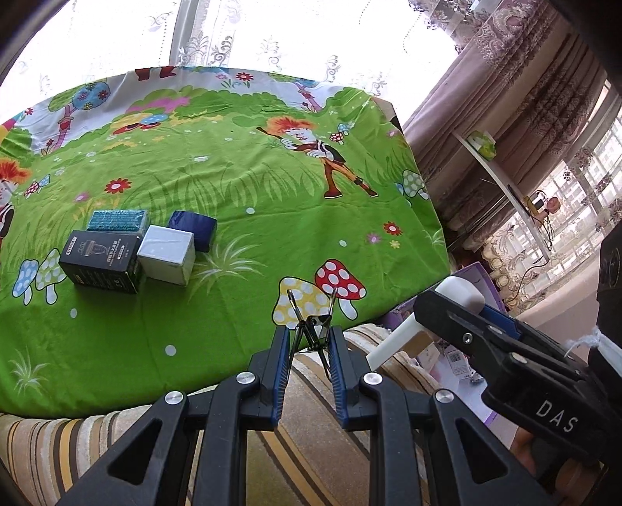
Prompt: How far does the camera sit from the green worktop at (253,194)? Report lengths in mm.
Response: It's 291 mm away.

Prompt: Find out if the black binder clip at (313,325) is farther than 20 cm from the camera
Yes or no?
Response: No

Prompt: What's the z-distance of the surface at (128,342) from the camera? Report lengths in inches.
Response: Approximately 6.3 in.

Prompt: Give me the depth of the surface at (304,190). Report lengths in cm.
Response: Estimated at 32.9 cm.

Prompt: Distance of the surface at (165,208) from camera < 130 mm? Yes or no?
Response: No

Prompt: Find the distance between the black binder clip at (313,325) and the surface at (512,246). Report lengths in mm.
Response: I'd say 1806 mm.

